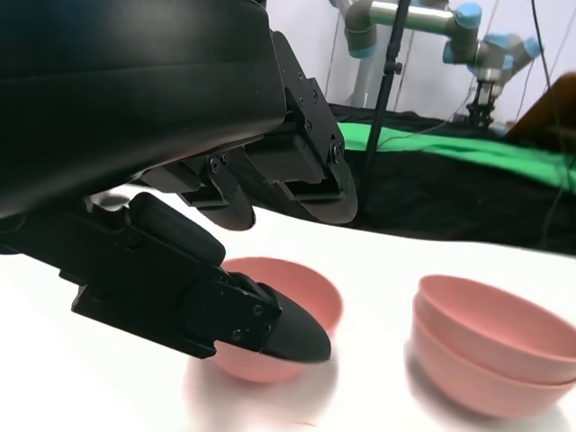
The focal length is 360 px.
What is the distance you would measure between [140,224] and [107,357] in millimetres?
229

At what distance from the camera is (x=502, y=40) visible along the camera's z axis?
1.126m

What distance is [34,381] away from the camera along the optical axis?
238 mm

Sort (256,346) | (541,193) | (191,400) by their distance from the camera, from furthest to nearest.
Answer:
(541,193) > (191,400) > (256,346)

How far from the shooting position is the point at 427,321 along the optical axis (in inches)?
9.88

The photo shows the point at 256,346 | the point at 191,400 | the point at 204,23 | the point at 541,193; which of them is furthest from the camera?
the point at 541,193

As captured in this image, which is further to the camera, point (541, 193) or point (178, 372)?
point (541, 193)

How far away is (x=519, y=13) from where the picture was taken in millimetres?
1630

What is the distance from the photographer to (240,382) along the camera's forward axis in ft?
0.848

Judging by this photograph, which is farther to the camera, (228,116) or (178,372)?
(178,372)

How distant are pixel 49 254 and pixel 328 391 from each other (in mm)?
235

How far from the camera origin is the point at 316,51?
1.790 meters

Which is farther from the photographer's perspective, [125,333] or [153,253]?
[125,333]

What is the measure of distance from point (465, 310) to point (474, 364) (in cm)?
9.0

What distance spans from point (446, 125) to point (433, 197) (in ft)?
1.606

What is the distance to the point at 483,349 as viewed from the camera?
8.52 inches

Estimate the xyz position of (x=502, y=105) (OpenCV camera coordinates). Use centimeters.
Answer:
(102.9, -54.3, 173.6)

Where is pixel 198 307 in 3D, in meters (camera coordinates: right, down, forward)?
(-0.026, 0.025, 0.097)

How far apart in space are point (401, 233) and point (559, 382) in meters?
0.677

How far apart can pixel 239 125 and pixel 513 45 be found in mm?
1516

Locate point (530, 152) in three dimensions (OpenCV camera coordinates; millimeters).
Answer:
(648, -174, 964)

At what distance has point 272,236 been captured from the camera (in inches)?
19.76

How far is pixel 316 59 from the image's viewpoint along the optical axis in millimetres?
1800
